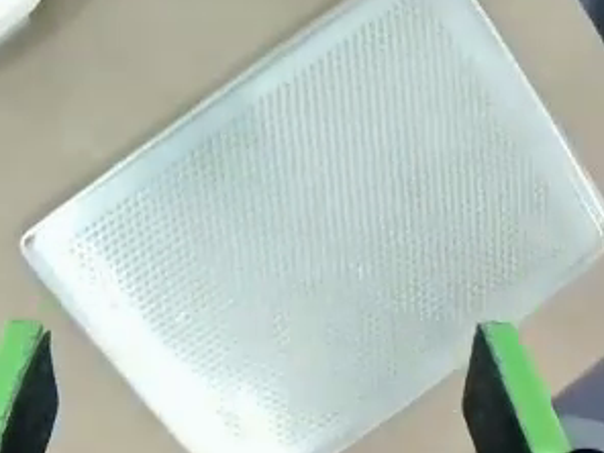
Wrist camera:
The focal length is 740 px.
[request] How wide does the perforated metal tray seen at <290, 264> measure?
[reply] About 16.0 inches.
